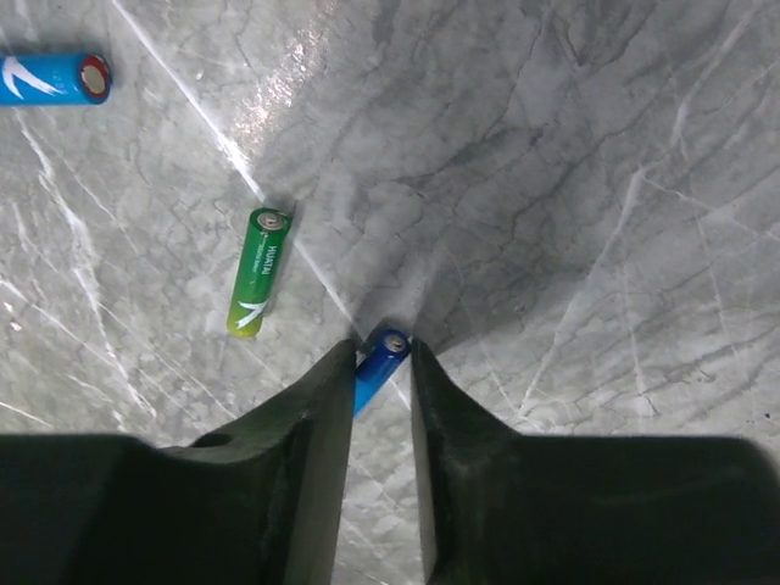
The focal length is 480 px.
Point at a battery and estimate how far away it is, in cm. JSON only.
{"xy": [269, 224], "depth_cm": 11.8}
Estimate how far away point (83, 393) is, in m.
0.199
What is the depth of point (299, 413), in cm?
8.7
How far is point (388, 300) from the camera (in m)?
0.138
